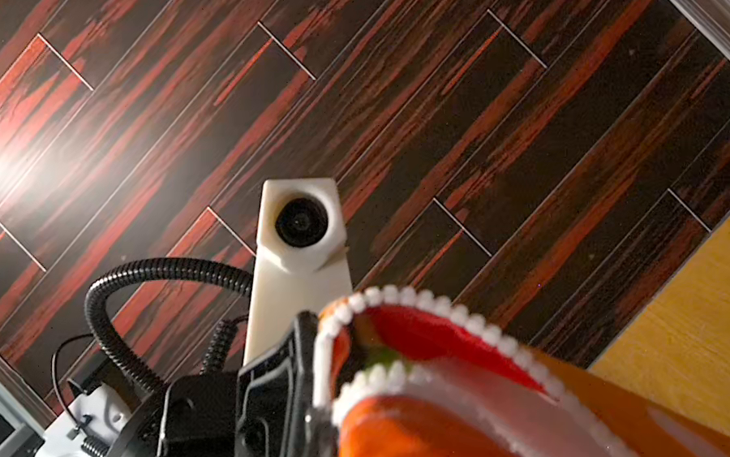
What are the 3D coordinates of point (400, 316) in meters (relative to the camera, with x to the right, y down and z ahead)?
(0.007, 0.015, 0.111)

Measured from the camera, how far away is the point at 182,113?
74.7 cm

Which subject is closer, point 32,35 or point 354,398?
point 354,398

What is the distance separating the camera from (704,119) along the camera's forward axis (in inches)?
29.38

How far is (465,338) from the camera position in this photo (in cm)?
10.8

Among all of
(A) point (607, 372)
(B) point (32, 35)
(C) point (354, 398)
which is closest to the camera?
(C) point (354, 398)

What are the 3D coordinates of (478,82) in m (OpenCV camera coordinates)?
(0.158, -0.193, 0.740)

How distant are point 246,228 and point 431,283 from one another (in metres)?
0.27

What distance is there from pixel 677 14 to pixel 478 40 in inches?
10.61

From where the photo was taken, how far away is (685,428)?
107 millimetres

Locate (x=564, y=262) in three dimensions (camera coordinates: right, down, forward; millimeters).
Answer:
(275, 38, 780)

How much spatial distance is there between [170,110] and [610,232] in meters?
0.63

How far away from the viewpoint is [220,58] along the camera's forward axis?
73.4 cm

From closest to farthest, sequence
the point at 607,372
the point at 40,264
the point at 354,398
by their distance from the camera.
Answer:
the point at 354,398 → the point at 607,372 → the point at 40,264

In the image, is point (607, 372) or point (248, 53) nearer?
point (607, 372)

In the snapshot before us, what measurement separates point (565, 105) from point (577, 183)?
4.01 inches

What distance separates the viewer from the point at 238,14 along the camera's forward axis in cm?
72.4

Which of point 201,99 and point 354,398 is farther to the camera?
point 201,99

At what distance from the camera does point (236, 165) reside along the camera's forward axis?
75.9 cm

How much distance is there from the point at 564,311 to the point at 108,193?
0.66 m

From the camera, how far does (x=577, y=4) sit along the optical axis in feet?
2.37

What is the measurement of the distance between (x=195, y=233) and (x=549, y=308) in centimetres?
50.6

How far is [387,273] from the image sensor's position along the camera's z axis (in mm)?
786
